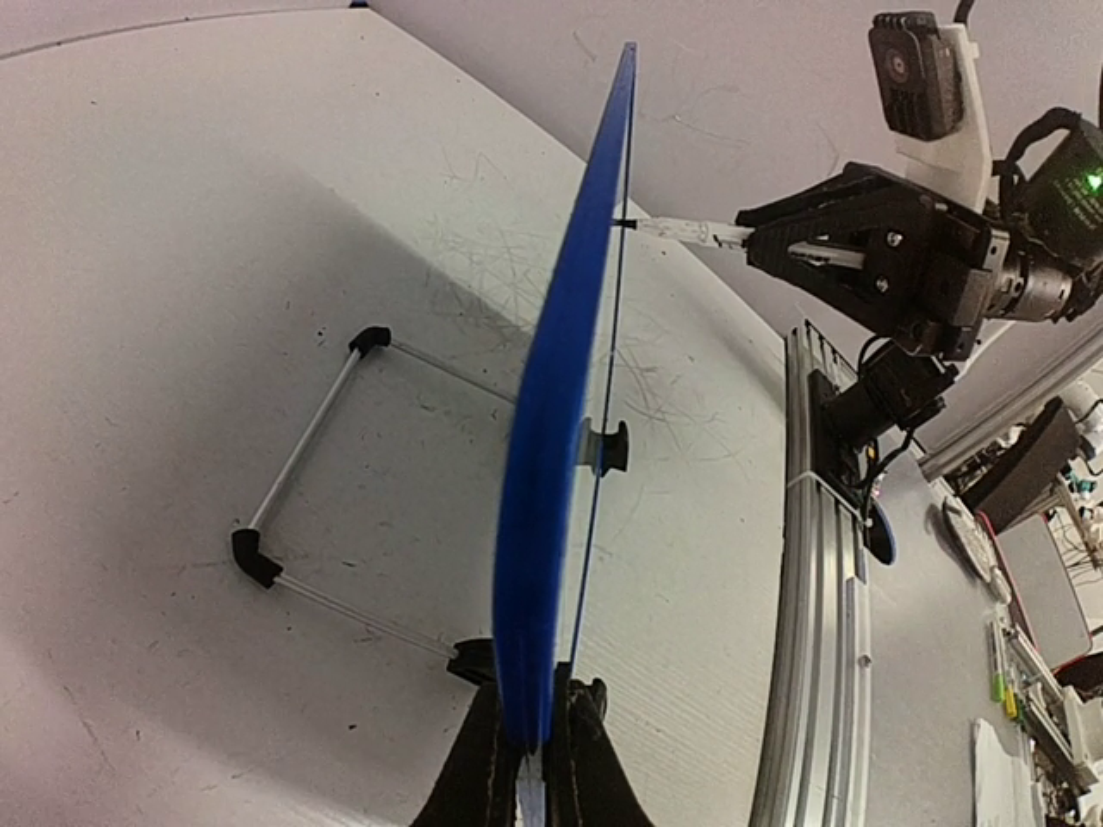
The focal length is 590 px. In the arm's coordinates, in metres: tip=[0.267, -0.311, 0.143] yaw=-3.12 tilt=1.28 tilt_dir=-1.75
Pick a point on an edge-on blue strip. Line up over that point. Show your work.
Edge-on blue strip: pixel (538, 486)
Where the gripper would land: (336, 770)
Offset right in the picture ≈ -0.033 m, ignoring height (the point only appears right of the landing spot because of the viewpoint)
Offset up in the picture ≈ 0.001 m
Picture right, in the arm's axes = (cos(yaw), sin(yaw)) = (cos(-3.12), sin(-3.12)) = (-1.000, -0.022)
Picture up, in the arm's axes = (-sin(yaw), cos(yaw)) = (0.022, -1.000)
Move = offset right × picture right + offset up × picture up = -0.033 × (-1.000, -0.022) + 0.001 × (0.022, -1.000) = (0.033, 0.000) m
Target = tip + move = (0.267, -0.311) + (0.033, 0.000) = (0.300, -0.311) m
Length of the move = √(0.033² + 0.000²) = 0.033 m
Already lined up (within 0.02 m)? 0.033 ≥ 0.02, so no
